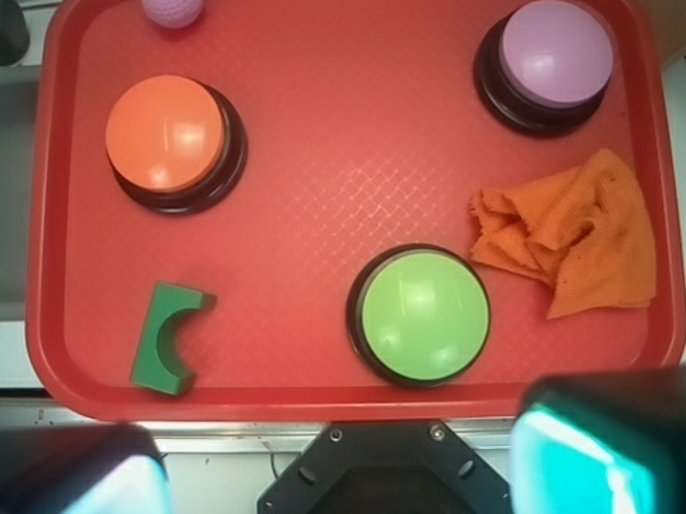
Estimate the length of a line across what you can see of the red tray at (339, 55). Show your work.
Actual size ~ 40.0 cm
Edge pixels: (34, 189), (673, 189)
Apparent size = 673 - 34 = 639 px
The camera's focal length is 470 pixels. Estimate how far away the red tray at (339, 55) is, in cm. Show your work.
Distance from the camera = focal length * actual size / apparent size = 470 * 40.0 / 639 = 29.4 cm
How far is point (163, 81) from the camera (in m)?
0.265
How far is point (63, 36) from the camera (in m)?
0.289
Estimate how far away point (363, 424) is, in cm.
27.1
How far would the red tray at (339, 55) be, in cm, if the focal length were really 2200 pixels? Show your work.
Distance from the camera = focal length * actual size / apparent size = 2200 * 40.0 / 639 = 137.7 cm
